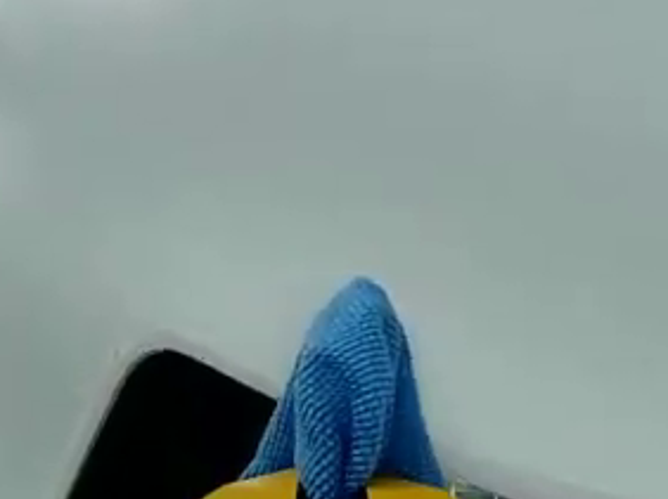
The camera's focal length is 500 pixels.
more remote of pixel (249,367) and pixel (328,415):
pixel (249,367)
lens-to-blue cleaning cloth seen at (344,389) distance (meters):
0.102
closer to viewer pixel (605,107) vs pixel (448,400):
pixel (448,400)
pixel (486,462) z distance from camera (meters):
0.128
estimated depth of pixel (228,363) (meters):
0.152
